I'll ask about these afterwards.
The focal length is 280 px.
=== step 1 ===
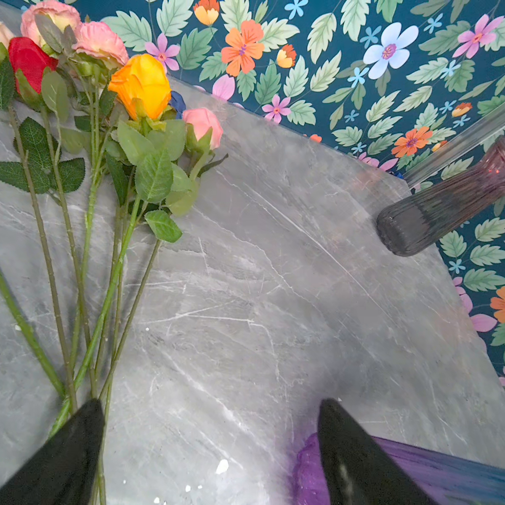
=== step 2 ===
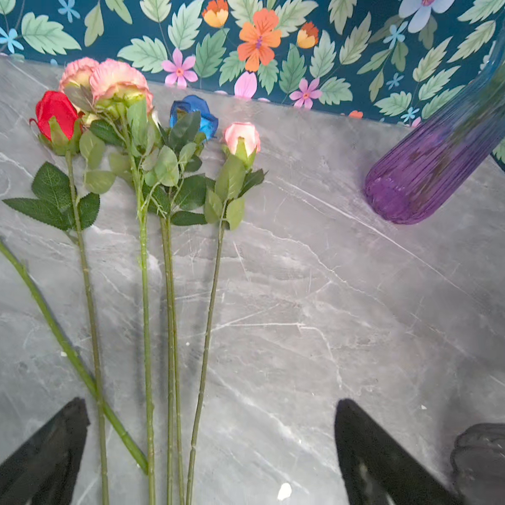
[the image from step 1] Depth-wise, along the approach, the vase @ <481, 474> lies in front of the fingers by 4.2 centimeters.
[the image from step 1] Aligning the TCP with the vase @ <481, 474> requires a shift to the right.
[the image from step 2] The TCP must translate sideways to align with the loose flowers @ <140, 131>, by 8.0 centimeters left.
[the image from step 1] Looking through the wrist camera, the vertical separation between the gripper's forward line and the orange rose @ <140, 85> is 10.5 centimeters up.
